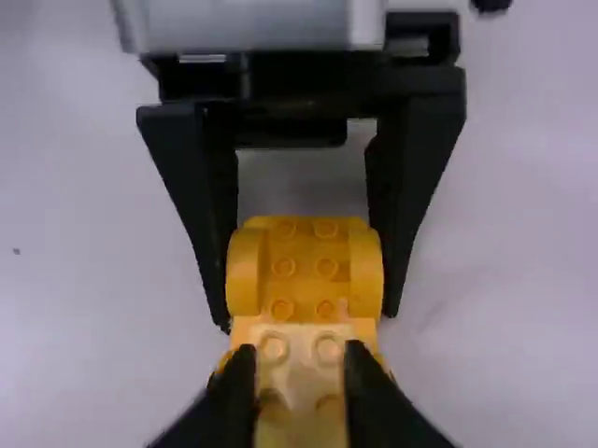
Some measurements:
Give the 3D distance separating the spot at pixel (519, 16) and the spot at pixel (77, 297).
(A) 296 mm (B) 184 mm
A
Relative to the camera, is the spot at pixel (77, 297) farther off than the spot at pixel (440, 128)?
(A) Yes (B) No
A
100 mm — is the spot at pixel (551, 146) closer than that to the camera?
(A) Yes (B) No
B
